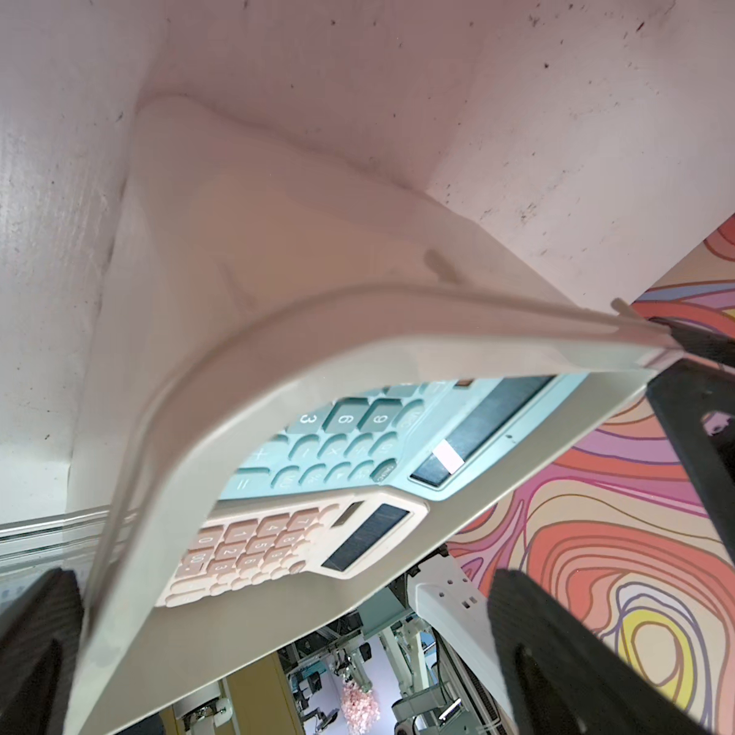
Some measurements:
**Project the fingertip-to-blue calculator vector onto the approach axis: how long is it?
[A] 4.8 cm
[B] 20.8 cm
[C] 10.0 cm**
[C]

**Is the closest approach of the TCP's axis to the blue calculator within 4 cm?
[A] No
[B] Yes**
[A]

